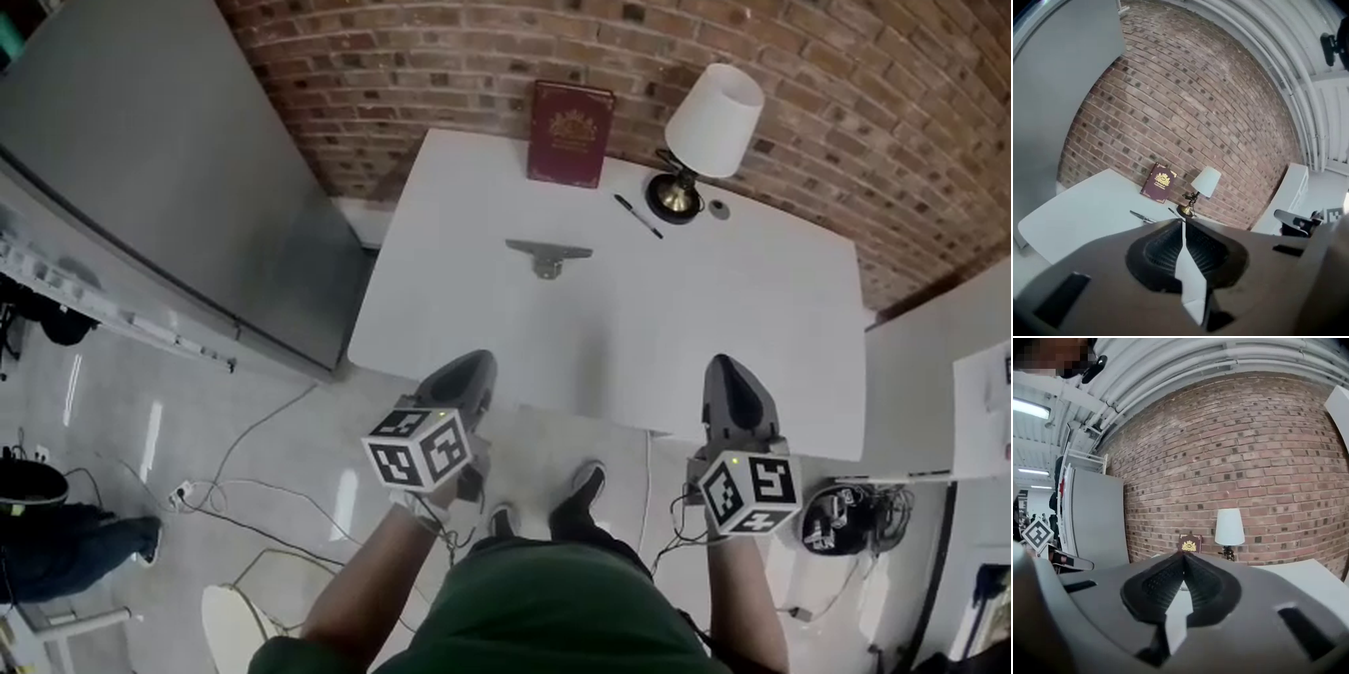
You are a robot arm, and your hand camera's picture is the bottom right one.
please estimate depth for the point at (1135, 543)
0.987m
Next, the distance between the point at (1115, 434) and the brick wall at pixel (1162, 502).
1.634m
Please determine whether the point at (1227, 524) is closer to the camera than the point at (1115, 434).
Yes
